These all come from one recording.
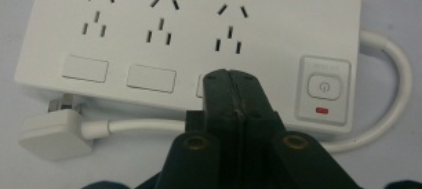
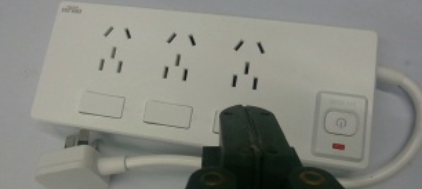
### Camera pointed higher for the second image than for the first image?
Yes.

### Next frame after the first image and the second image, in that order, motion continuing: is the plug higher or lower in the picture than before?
Lower.

